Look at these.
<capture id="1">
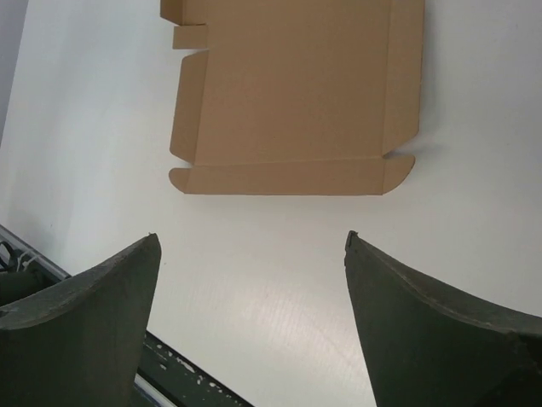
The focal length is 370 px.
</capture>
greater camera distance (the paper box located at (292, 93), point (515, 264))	The paper box located at (292, 93).
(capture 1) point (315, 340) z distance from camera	30.7 centimeters.
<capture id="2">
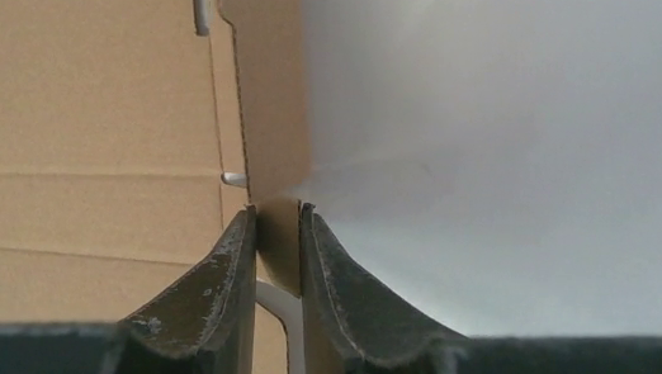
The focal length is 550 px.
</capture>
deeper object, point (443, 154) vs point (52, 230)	Point (52, 230).
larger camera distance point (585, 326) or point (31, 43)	Point (31, 43).
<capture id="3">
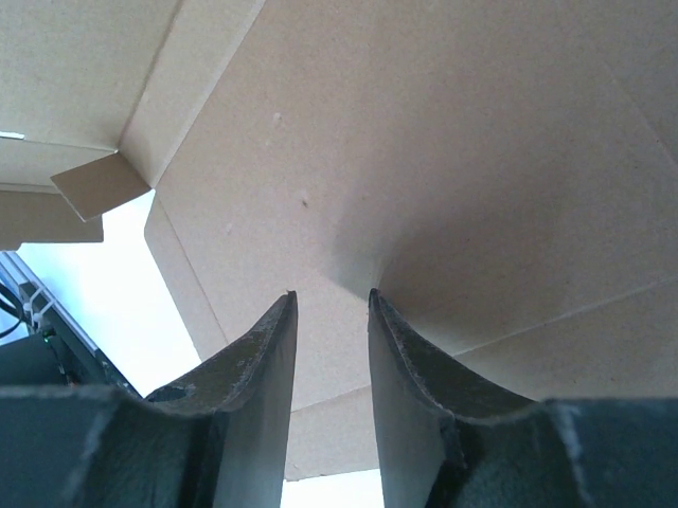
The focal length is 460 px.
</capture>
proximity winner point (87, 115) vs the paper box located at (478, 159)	The paper box located at (478, 159).
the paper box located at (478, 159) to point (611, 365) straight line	6.0 centimeters.
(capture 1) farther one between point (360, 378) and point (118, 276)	Point (360, 378).
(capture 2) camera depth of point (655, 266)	13.4 centimeters.
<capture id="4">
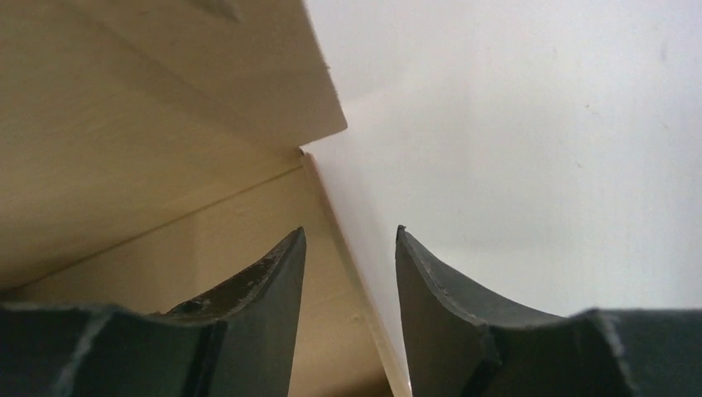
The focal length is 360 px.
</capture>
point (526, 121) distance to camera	18.7 centimeters.
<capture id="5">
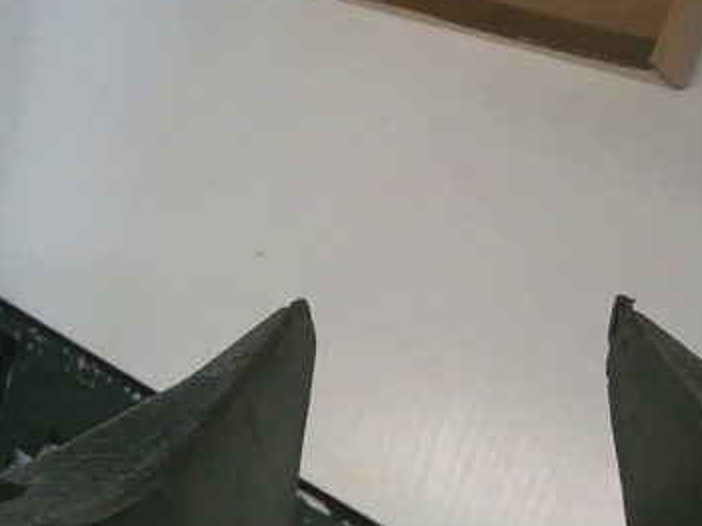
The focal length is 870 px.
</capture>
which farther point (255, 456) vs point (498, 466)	Point (498, 466).
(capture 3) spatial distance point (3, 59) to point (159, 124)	6.3 centimeters.
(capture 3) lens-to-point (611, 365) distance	10.9 centimeters.
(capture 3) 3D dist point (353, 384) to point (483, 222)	8.9 centimeters.
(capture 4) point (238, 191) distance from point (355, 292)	8.2 centimeters.
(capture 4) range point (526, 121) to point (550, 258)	7.3 centimeters.
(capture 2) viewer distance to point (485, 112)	13.7 centimeters.
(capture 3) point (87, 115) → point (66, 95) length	1.7 centimeters.
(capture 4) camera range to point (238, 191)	18.8 centimeters.
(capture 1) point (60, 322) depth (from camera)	7.2 centimeters.
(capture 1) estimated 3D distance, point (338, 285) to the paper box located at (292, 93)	17.1 centimeters.
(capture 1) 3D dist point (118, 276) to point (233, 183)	25.3 centimeters.
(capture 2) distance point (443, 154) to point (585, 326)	5.5 centimeters.
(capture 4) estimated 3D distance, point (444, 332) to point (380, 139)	13.0 centimeters.
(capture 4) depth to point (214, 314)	6.9 centimeters.
